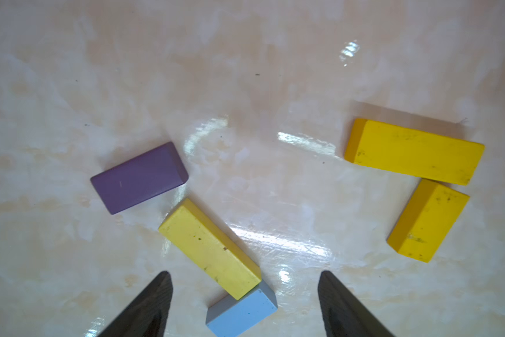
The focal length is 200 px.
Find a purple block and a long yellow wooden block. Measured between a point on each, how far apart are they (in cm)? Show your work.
Purple block: at (152, 173), depth ≈ 13.7 cm
Long yellow wooden block: at (436, 204), depth ≈ 14.7 cm
Gap in the image plane ≈ 21.0 cm
Depth gap = 14.7 − 13.7 = 1.0 cm
Distance = √(gap in the image plane² + depth gap²) = √(21.0² + 1.0²) = 21.0 cm
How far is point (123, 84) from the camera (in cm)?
13.6
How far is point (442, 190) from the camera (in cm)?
14.5
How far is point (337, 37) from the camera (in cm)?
13.1
